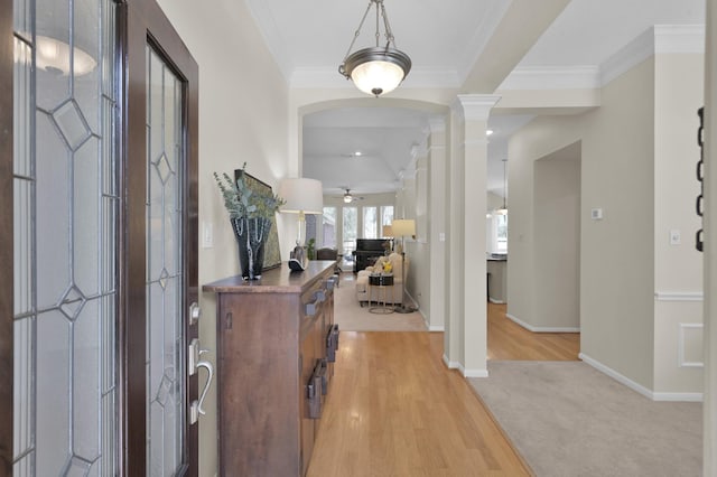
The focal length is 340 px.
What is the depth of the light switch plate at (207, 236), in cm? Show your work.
Endpoints: (207, 221), (207, 248)
Physical size ≈ 12.2 cm
Apparent size = 248 − 221 = 27 px
Depth = focal length × physical size / apparent size = 340 × 12.2 / 27 = 153.6 cm
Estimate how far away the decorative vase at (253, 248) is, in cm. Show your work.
Endpoints: (250, 217), (250, 279)
Physical size ≈ 31.1 cm
Apparent size = 279 − 217 = 62 px
Depth = focal length × physical size / apparent size = 340 × 31.1 / 62 = 170.5 cm
